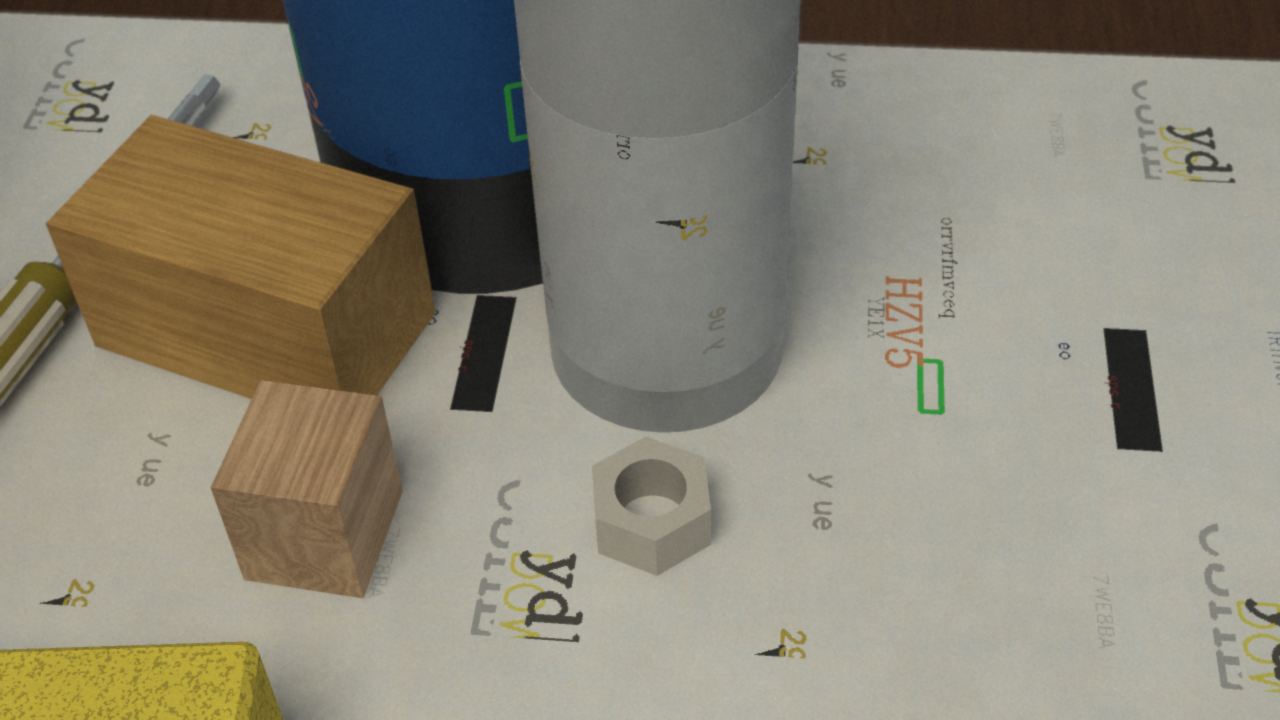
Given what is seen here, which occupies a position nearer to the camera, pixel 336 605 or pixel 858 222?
pixel 336 605

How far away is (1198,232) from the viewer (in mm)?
442

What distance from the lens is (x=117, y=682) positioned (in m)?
0.312

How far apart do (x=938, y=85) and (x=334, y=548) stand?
23.3 centimetres

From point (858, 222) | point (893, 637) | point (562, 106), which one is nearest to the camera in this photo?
point (562, 106)

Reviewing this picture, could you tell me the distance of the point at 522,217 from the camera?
41.7cm

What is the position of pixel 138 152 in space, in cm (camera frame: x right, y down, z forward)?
(-12.3, -5.1, 40.8)

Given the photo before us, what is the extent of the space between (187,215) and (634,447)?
11.9cm

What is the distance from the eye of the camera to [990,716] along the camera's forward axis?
0.347m

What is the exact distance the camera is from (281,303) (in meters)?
0.376

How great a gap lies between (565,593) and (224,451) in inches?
3.69

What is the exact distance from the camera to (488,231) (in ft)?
1.372

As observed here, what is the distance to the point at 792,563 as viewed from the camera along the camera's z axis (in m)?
0.374

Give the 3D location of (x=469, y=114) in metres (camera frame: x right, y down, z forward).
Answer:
(-0.040, -0.057, 0.390)

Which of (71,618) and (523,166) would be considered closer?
(71,618)

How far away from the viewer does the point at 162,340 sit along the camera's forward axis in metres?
0.409

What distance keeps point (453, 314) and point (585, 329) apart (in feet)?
0.192
